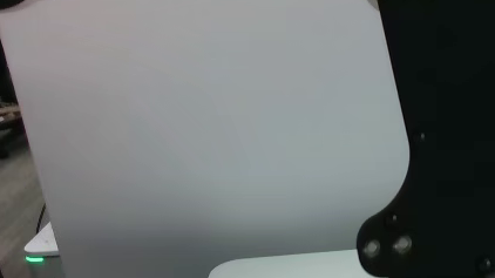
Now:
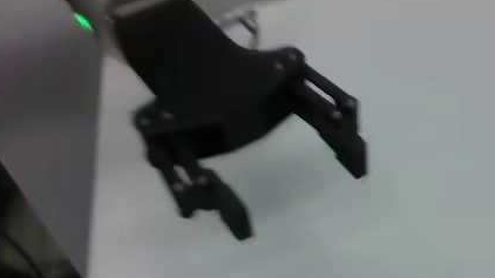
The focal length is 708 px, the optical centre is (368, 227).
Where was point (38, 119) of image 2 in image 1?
out of view
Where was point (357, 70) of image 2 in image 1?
out of view
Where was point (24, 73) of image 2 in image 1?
[132, 265]
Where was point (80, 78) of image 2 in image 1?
out of view
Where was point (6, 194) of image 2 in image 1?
out of view
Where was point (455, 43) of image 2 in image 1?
out of view
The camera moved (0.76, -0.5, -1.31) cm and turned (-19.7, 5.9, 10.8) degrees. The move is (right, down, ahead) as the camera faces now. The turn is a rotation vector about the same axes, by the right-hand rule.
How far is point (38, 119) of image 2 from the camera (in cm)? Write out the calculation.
Same point in image 1: out of view, so can't triangulate
Depth ≈ 77.3 cm
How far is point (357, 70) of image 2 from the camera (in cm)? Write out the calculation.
Same point in image 1: out of view, so can't triangulate
Depth ≈ 60.6 cm
